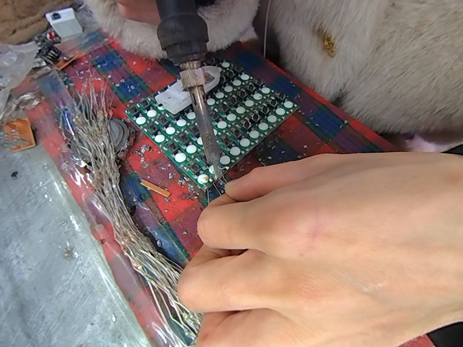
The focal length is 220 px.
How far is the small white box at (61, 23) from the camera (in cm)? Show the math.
Opposite edges: (58, 10), (71, 37)
Real span: about 3.1 cm
Apparent span = sqrt((71 - 58)^2 + (37 - 10)^2) = 30 px
Depth = focal length * real span / apparent span = 220 * 3.1 / 30 = 22.7 cm
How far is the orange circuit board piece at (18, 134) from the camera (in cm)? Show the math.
Opposite edges: (14, 119), (23, 150)
Real span: about 2.4 cm
Apparent span = sqrt((23 - 14)^2 + (150 - 119)^2) = 32 px
Depth = focal length * real span / apparent span = 220 * 2.4 / 32 = 16.5 cm
